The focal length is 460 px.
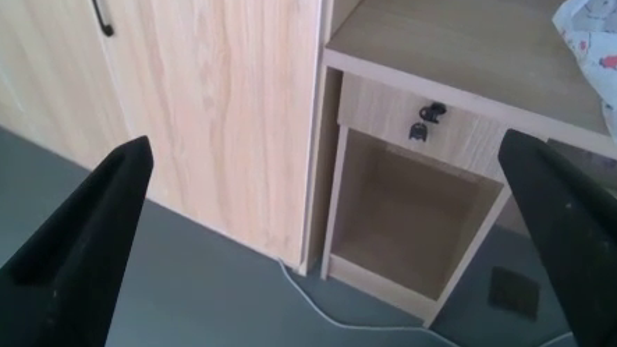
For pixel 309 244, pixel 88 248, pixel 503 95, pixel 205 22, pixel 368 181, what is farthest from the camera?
pixel 368 181

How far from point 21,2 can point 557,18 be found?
94.0 cm

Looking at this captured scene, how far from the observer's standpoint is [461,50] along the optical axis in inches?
26.12

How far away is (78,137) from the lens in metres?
1.131

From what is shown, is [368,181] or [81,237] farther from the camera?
[368,181]

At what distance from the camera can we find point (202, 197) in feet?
3.481

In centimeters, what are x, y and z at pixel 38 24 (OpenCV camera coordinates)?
(-54.5, -30.0, 88.3)

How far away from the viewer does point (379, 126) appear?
0.716 meters

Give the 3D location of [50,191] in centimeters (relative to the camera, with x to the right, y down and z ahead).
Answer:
(-72.9, 5.3, 124.6)

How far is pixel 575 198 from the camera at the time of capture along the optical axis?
0.104 metres

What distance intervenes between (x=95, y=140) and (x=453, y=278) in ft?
2.885

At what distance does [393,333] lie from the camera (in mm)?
1076

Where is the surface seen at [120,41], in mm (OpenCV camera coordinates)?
(-344, -241, 812)

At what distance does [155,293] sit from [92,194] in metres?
1.082

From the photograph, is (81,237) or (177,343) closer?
(81,237)

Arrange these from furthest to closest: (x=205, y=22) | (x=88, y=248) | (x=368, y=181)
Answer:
(x=368, y=181) > (x=205, y=22) > (x=88, y=248)

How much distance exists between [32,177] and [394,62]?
112.2cm

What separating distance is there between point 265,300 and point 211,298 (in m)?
0.131

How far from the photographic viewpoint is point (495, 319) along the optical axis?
1.106 m

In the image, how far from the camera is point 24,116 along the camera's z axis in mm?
1183

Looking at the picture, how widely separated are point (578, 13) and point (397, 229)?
601 mm

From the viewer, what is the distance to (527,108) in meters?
0.595

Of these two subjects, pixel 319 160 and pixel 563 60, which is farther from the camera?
pixel 319 160
